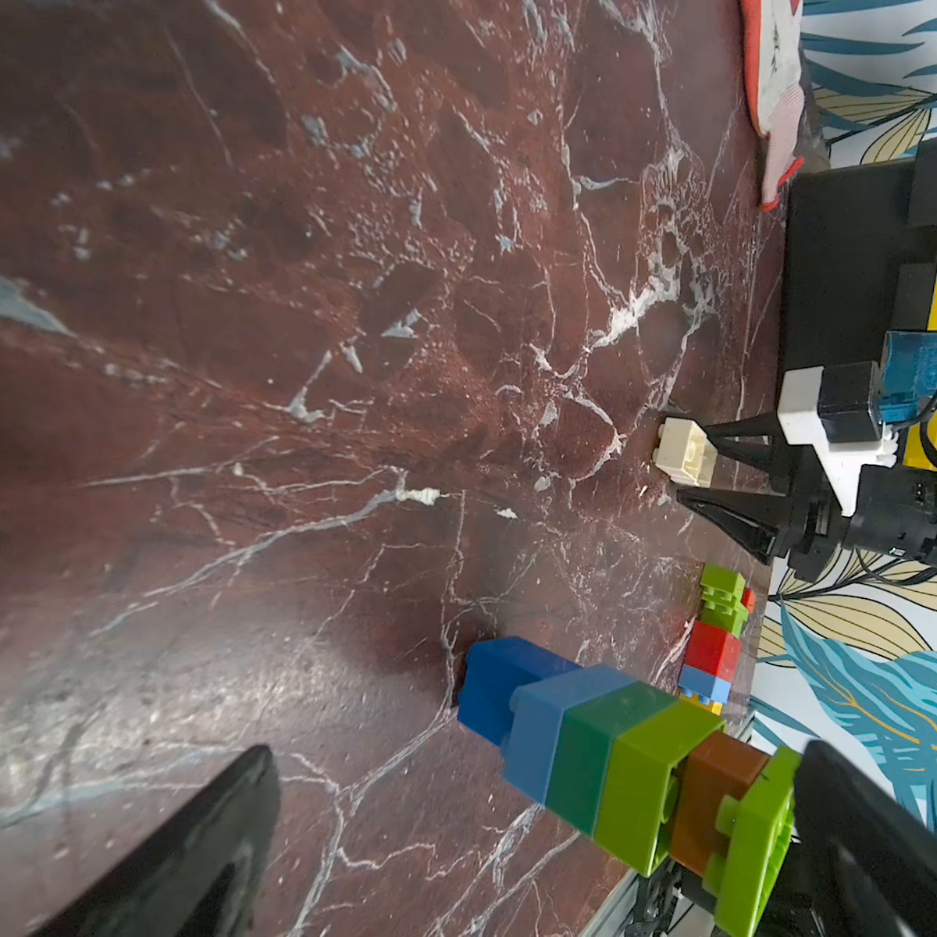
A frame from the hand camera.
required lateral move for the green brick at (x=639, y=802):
right
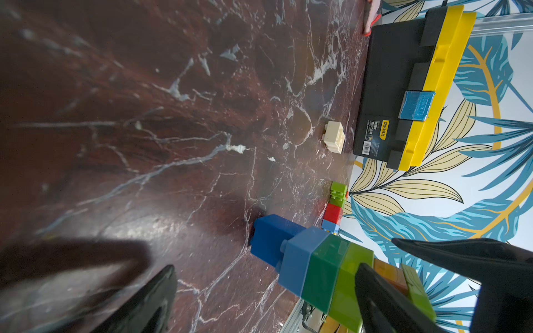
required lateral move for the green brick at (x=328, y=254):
right
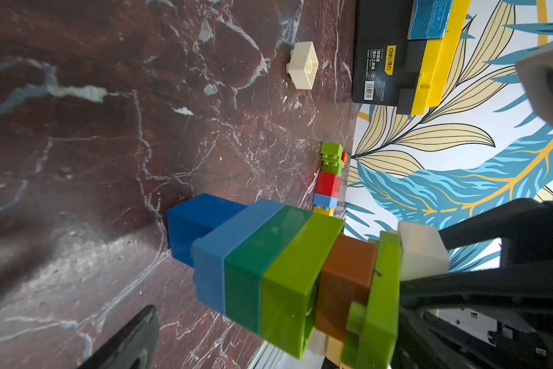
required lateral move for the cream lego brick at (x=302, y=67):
right
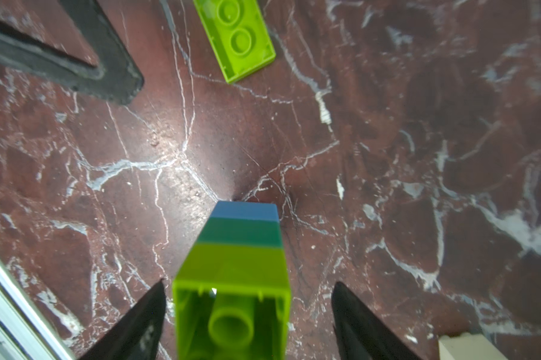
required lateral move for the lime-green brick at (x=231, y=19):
left
